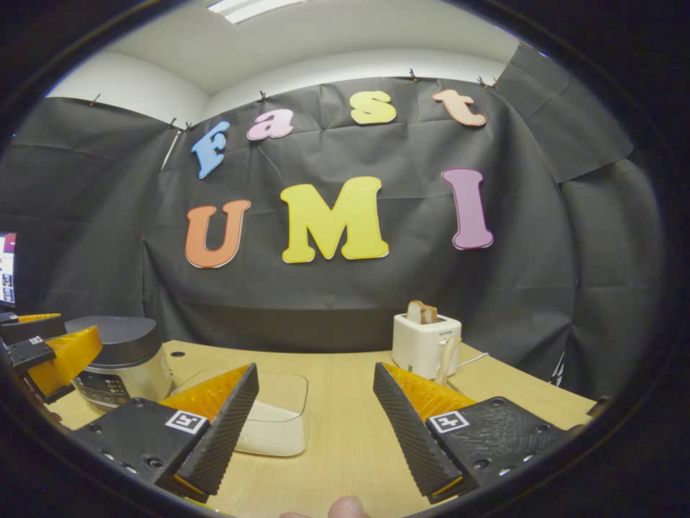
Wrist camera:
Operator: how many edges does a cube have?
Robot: a cube has 12 edges.
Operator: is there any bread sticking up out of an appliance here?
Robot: yes, there is
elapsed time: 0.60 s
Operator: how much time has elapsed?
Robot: 0.60 s has elapsed.
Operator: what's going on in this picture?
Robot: a fisheye view of a gripper over a light wood table with a few kitchen items on it, in front of a black cloth backdrop with colorful letters.
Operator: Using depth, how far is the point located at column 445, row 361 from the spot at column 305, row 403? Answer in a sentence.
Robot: A straight line from the point located at column 445, row 361 to the spot at column 305, row 403 would be 11.6 inches long.
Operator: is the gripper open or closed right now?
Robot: the gripper is open.
